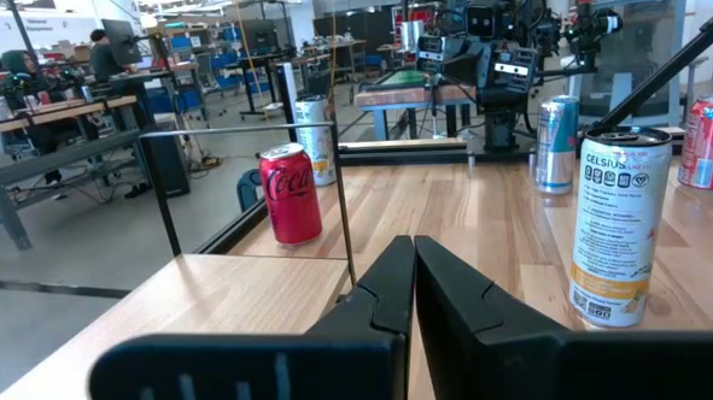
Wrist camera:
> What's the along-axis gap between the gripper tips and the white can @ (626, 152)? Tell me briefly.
16.1 centimetres forward.
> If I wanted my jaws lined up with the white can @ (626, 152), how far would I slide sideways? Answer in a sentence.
That's 15.8 centimetres to the right.
